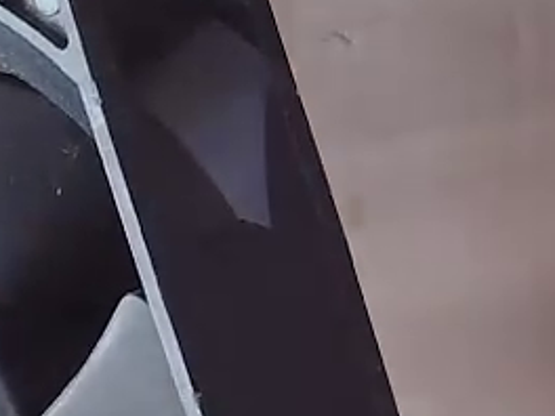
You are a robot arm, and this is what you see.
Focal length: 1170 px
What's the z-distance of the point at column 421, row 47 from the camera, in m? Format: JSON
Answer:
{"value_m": 0.194}
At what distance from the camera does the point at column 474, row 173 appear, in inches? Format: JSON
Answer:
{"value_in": 7.7}
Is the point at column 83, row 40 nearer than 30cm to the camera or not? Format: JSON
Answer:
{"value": true}
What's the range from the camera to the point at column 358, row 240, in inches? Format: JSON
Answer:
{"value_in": 8.2}
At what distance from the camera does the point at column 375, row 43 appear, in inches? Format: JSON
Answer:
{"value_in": 7.8}
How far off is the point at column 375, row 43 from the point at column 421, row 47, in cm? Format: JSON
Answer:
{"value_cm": 0.8}
